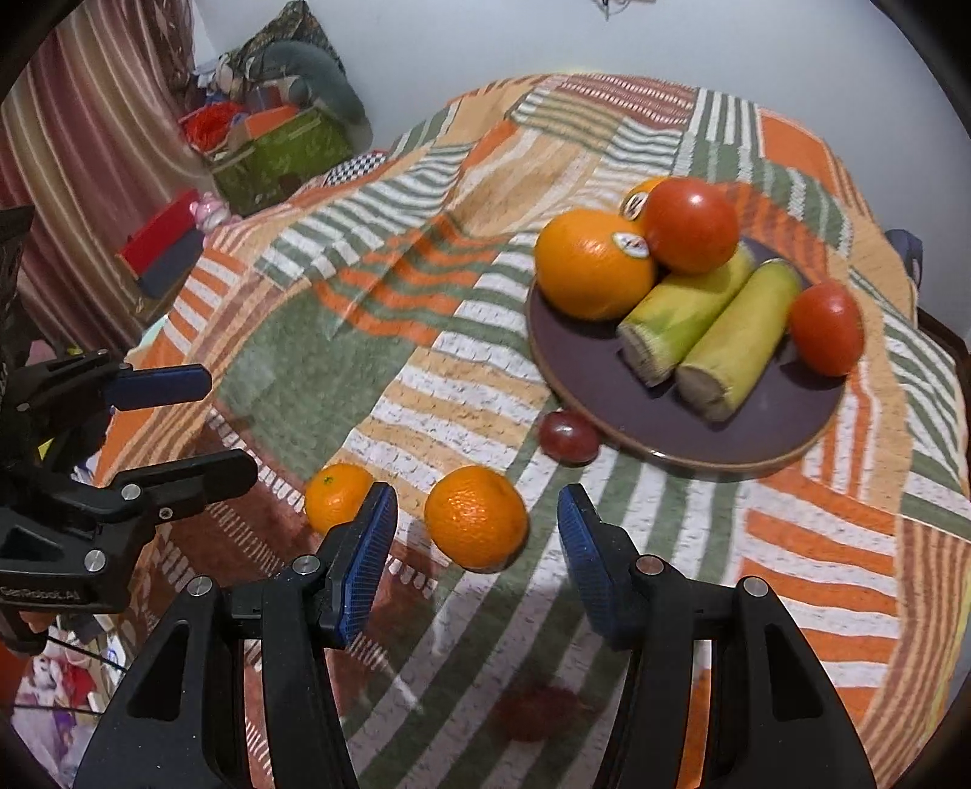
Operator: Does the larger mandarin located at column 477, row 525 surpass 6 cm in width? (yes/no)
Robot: No.
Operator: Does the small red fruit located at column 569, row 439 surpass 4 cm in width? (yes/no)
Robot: No.
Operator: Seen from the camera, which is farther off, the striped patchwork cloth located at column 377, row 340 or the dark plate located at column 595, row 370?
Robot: The striped patchwork cloth, I'd say.
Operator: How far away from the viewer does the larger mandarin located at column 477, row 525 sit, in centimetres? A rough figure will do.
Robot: Depth: 12 cm.
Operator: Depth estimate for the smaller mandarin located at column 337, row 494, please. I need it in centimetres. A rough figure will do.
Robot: Maybe 14 cm.
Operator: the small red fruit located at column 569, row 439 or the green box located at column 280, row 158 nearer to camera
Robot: It's the small red fruit.
